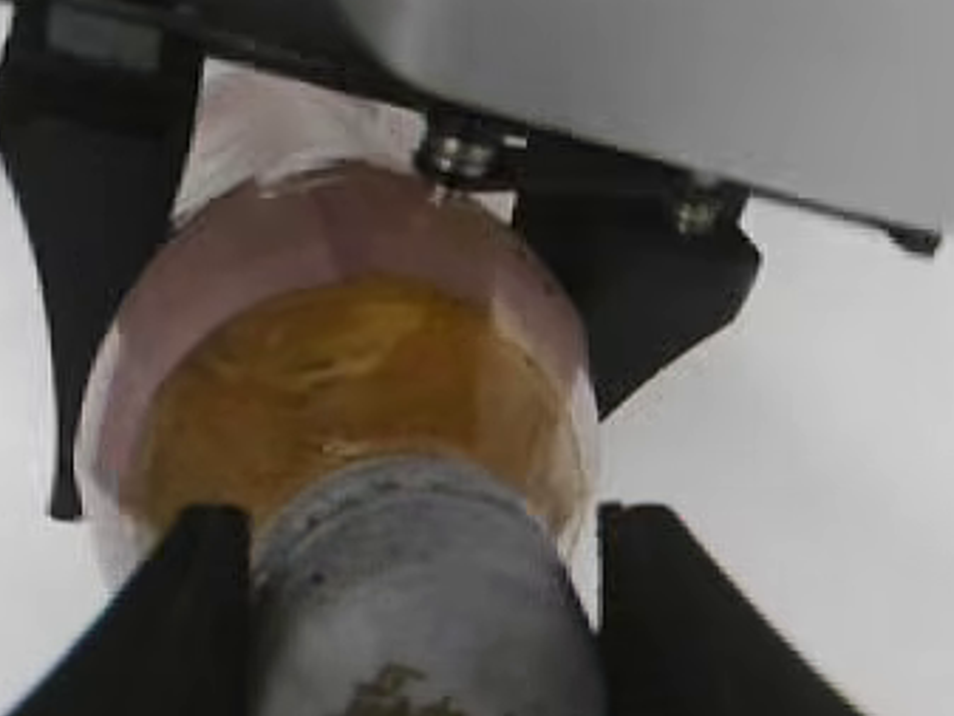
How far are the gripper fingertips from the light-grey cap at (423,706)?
16 millimeters
